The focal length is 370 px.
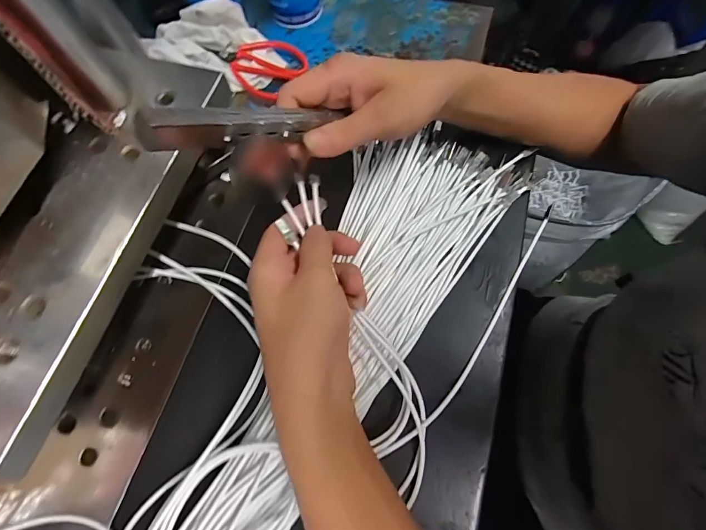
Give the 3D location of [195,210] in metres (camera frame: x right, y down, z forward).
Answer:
(-0.154, -0.053, 0.366)

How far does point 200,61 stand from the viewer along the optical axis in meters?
0.406

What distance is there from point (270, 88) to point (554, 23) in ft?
3.794

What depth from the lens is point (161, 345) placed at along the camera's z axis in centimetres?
32.7

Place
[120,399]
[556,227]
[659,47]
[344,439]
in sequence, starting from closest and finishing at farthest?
[344,439], [120,399], [556,227], [659,47]

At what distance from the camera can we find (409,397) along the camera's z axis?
0.897 feet

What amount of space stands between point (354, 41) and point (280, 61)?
92 mm

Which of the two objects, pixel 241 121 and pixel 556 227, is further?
pixel 556 227

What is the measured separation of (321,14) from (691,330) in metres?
0.500

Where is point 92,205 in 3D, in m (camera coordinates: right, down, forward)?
(-0.165, -0.038, 0.238)

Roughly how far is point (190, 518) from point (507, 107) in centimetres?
40.5

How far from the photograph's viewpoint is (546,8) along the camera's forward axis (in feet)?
3.484

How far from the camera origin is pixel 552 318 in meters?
0.484

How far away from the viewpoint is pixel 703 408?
0.813ft

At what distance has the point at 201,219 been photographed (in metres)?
0.369

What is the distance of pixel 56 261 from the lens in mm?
226

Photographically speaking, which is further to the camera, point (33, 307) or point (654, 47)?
point (654, 47)

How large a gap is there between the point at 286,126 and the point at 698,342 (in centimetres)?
32.1

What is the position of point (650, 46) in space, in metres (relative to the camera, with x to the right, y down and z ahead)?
(0.812, -0.594, 0.991)

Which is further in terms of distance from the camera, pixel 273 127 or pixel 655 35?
pixel 655 35

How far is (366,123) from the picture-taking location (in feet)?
0.899

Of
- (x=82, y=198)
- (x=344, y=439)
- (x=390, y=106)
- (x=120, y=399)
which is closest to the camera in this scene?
(x=344, y=439)

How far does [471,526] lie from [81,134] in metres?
0.388
